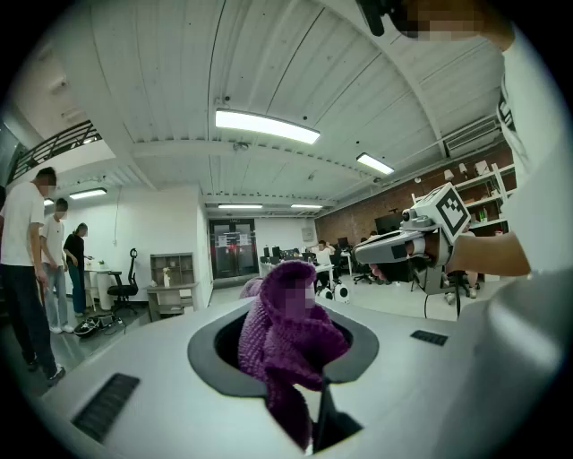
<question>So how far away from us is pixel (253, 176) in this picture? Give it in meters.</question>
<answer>It's roughly 2.873 m from the lens.</answer>
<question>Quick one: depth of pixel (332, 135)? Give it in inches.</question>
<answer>Depth: 72.7 in.</answer>
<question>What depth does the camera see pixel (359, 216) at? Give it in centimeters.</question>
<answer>Roughly 444.3 cm from the viewpoint.</answer>
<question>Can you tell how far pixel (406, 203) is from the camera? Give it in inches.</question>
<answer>I'd estimate 117.1 in.</answer>
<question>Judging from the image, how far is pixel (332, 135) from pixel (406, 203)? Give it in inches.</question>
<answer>Straight line: 118.2 in.</answer>
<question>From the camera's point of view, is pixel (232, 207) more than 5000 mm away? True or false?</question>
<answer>False.</answer>
